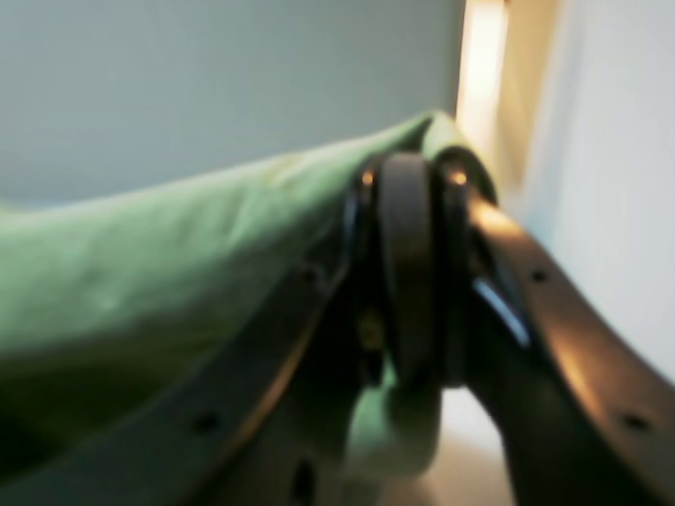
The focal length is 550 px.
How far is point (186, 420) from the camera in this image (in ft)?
0.20

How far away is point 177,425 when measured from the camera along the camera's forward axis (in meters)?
0.06

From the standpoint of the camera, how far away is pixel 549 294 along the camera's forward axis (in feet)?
0.24

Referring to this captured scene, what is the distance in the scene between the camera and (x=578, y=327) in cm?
6.7
